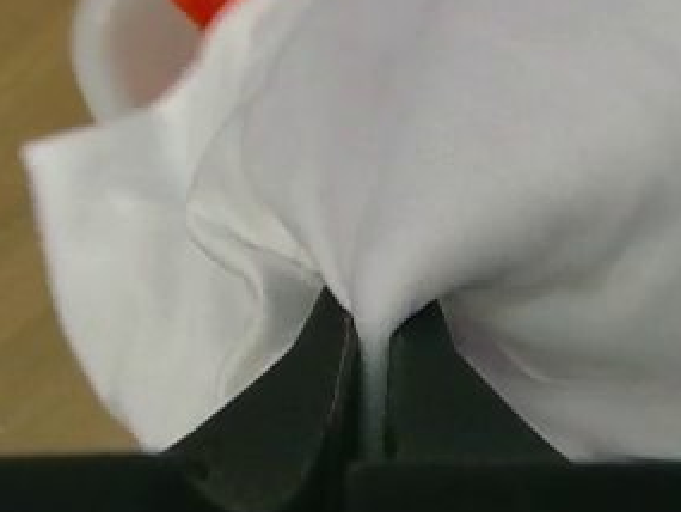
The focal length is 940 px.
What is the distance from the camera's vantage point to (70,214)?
27.6 centimetres

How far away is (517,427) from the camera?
8.7 centimetres

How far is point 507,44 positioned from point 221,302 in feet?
0.461

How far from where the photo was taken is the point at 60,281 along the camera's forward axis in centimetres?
27.5

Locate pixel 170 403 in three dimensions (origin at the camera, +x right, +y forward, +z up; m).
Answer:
(-0.045, 0.258, -0.038)

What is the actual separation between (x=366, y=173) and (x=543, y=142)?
2.5 cm

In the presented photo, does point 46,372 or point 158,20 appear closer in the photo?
point 158,20

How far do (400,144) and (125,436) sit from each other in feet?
1.126

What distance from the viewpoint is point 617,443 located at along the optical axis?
0.143 meters

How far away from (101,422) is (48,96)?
0.522 ft

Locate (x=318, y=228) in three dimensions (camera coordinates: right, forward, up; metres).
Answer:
(-0.003, 0.134, 0.004)

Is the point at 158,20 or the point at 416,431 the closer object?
the point at 416,431

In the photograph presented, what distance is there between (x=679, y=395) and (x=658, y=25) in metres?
0.060

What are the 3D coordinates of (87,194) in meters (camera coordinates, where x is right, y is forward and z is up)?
(-0.072, 0.276, 0.018)

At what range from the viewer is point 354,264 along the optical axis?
0.124 m

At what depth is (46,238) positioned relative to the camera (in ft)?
0.914

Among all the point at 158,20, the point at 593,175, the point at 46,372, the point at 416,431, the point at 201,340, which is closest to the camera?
the point at 416,431

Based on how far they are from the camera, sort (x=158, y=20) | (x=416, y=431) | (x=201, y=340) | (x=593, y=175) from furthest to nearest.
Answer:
(x=158, y=20), (x=201, y=340), (x=593, y=175), (x=416, y=431)

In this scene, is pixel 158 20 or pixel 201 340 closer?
pixel 201 340

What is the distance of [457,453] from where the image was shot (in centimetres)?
8.1

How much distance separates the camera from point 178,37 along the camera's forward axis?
0.354 metres

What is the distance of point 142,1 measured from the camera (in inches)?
13.54

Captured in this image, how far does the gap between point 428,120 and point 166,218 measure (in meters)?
0.152
